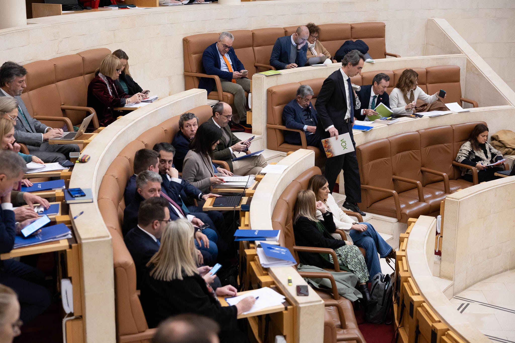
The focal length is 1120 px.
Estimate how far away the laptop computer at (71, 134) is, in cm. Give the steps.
Endpoints: (51, 140), (95, 113)
Actual size ≈ 41.2 cm
Size in the image = √((95 - 51)² + (140 - 113)²) = 52 px
Depth = focal length · actual size / size in the image = 1120 · 41.2 / 52 = 887.4 cm
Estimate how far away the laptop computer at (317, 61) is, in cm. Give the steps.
Endpoints: (306, 62), (326, 58)
Actual size ≈ 27.3 cm
Size in the image = √((326 - 306)² + (62 - 58)²) = 20 px
Depth = focal length · actual size / size in the image = 1120 · 27.3 / 20 = 1528.8 cm
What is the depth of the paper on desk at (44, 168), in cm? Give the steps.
Endpoints: (26, 172), (66, 168)
Actual size ≈ 26.9 cm
Size in the image = √((66 - 26)² + (172 - 168)²) = 40 px
Depth = focal length · actual size / size in the image = 1120 · 26.9 / 40 = 753.2 cm
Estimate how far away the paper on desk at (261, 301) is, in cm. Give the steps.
Endpoints: (225, 299), (285, 301)
Actual size ≈ 31.3 cm
Size in the image = √((285 - 225)² + (301 - 299)²) = 60 px
Depth = focal length · actual size / size in the image = 1120 · 31.3 / 60 = 584.3 cm
